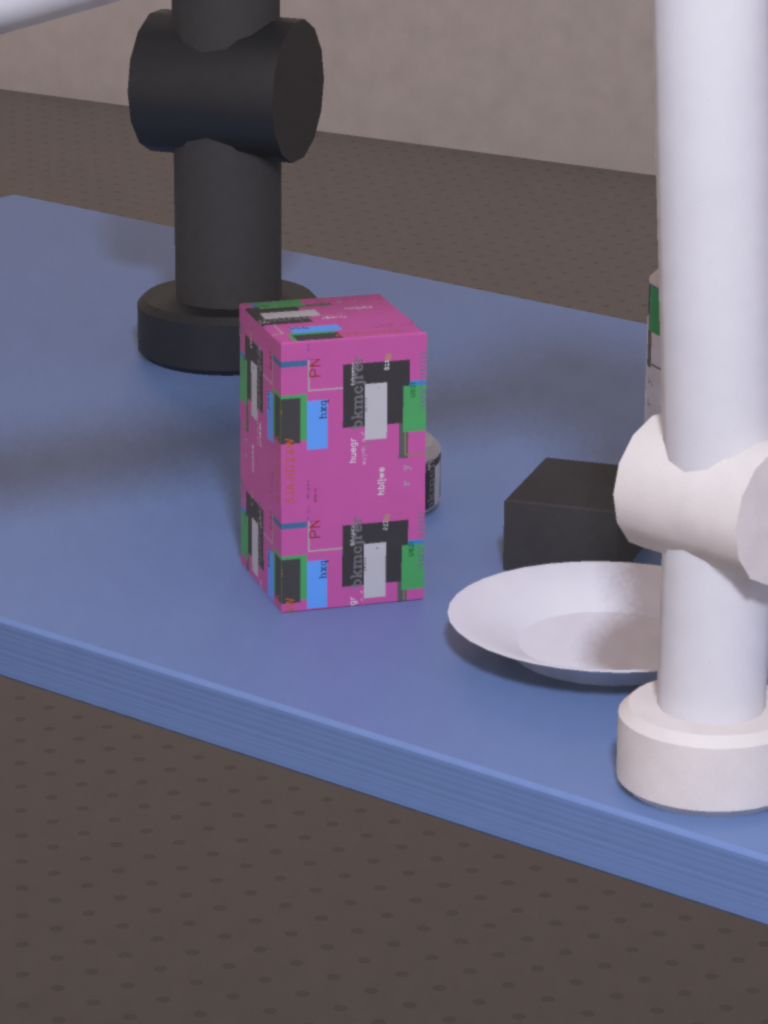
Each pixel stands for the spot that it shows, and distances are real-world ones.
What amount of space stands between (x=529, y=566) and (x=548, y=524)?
0.079 feet

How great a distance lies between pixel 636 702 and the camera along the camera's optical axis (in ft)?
4.450

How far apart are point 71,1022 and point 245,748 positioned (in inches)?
45.80

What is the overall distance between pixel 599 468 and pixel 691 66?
0.435m

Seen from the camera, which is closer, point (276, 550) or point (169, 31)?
point (276, 550)

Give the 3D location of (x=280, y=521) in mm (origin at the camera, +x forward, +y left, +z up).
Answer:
(1542, 48, -4)

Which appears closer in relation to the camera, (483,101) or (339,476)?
(339,476)

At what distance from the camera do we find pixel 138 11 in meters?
5.892

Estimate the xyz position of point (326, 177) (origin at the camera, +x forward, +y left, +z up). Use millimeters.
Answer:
(5415, 93, 544)

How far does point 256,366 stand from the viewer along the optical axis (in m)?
1.560

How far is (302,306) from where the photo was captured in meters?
1.575

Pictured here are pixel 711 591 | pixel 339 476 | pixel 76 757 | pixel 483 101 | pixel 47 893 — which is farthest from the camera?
pixel 483 101

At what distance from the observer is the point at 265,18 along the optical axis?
1900 mm

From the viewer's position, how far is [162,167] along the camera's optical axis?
5.477 metres

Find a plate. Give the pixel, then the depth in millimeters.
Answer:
(569, 620), 1538 millimeters

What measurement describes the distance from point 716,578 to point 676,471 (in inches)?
1.80

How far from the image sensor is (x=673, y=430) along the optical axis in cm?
130.5

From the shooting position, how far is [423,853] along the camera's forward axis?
2.883 meters
